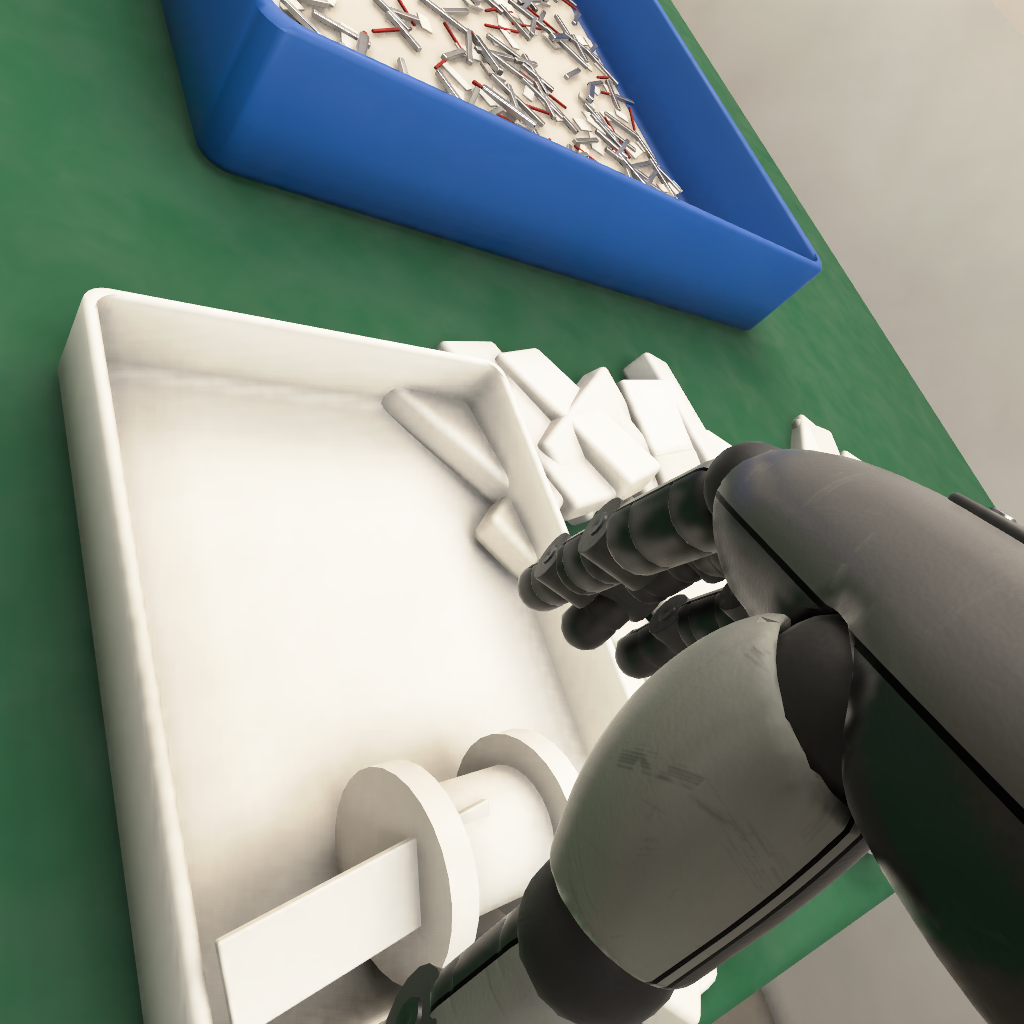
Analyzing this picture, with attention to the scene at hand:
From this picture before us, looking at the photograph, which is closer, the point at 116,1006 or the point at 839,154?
the point at 116,1006

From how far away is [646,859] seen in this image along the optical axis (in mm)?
76

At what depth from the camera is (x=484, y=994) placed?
91mm

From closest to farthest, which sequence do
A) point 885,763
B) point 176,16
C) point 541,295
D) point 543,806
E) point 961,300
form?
point 885,763
point 543,806
point 176,16
point 541,295
point 961,300

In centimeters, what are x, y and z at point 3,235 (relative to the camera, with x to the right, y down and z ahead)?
(-20.9, -11.4, 32.8)

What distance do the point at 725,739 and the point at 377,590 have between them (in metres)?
0.283

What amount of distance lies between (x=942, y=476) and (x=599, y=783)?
0.963 meters

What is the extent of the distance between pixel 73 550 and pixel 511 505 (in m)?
0.196

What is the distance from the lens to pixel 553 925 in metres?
0.085

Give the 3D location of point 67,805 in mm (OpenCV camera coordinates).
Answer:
(-134, 88, 240)

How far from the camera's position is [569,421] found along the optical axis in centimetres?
46.1

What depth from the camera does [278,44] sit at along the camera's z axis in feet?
1.235

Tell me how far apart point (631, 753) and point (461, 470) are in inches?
13.13

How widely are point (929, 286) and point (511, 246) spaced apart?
87.4cm

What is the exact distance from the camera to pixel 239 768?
0.271 metres

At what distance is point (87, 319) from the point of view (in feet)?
0.912

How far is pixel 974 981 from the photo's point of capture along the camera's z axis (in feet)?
0.180

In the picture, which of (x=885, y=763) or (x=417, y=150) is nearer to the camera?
(x=885, y=763)

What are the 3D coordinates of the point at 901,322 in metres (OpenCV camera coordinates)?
(0.582, -0.283, 1.190)

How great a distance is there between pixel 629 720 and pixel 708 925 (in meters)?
0.020

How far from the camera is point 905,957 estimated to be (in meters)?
1.171

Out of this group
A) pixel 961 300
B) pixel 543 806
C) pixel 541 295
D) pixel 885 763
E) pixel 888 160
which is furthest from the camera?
pixel 888 160

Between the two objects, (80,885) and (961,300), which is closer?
(80,885)
